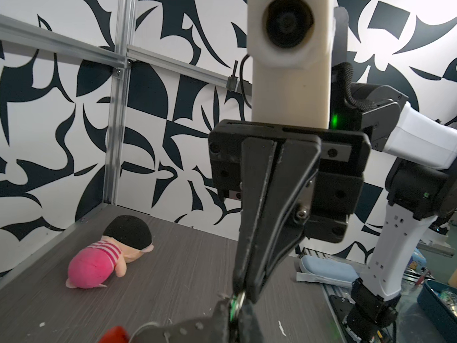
Does the pink plush toy measure under 37 millimeters across?
no

The camera is staying still. Which way should the pink plush toy move so it's centred from side to side in the photo?
right

